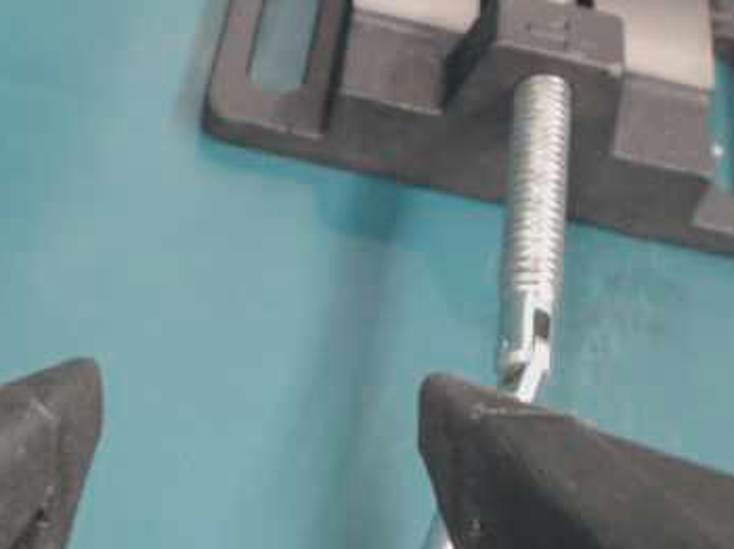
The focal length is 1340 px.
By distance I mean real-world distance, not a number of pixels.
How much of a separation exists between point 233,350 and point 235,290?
0.019 metres

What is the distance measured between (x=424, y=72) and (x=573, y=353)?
0.272 feet

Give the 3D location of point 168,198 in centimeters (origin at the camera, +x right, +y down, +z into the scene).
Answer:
(-5.2, -2.0, 34.6)

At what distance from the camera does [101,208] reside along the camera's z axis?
0.339 metres

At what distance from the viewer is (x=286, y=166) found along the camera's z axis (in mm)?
362

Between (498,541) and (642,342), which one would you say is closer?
(498,541)

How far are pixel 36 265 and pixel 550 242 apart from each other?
4.87 inches

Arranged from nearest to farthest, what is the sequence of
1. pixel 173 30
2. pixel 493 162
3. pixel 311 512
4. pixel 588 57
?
1. pixel 311 512
2. pixel 588 57
3. pixel 493 162
4. pixel 173 30

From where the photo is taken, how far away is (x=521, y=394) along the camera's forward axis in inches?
10.95

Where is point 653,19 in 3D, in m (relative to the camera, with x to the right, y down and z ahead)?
(0.081, -0.072, 0.391)

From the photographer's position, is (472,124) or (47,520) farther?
(472,124)

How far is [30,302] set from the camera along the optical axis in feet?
1.036

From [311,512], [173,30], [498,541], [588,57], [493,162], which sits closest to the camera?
[498,541]

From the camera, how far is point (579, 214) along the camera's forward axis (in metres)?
0.371

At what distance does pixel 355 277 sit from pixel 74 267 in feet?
0.235

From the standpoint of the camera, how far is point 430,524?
287 millimetres

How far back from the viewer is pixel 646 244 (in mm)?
374

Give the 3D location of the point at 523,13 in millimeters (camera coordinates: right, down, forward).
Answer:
(39, -65, 338)

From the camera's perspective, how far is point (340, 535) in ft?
0.973

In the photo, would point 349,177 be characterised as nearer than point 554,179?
No

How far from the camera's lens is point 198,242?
0.339 meters

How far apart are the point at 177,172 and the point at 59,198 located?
0.107ft
